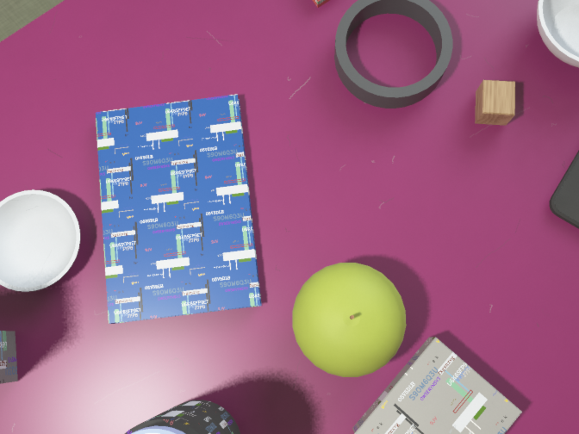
Let me check the distance from the spot at pixel (149, 239) to the bowl located at (29, 240). In centimetres, please. Number only. 9.9
What's the camera depth reading for the box located at (438, 399)? In centimetres, please. Number only. 44.4
Work out how far the bowl located at (29, 240) is from the camera's viewpoint. In centimetres, please. Number only. 50.3
If you stretched a string from the spot at pixel (320, 362) straight to the box located at (438, 399), how long would it be? In centimetres, please. Number only. 9.1
If you measured straight from the spot at pixel (442, 60) to the spot at pixel (440, 424) with a ruler, what would you get? In centimetres, please. Number only. 27.4
Hey, which is nearer the camera, the spot at pixel (29, 238) or the spot at pixel (320, 362)? spot at pixel (320, 362)
If I'm looking through this camera, how far away is the spot at pixel (196, 21)? In centimetres, please. Number only. 53.7
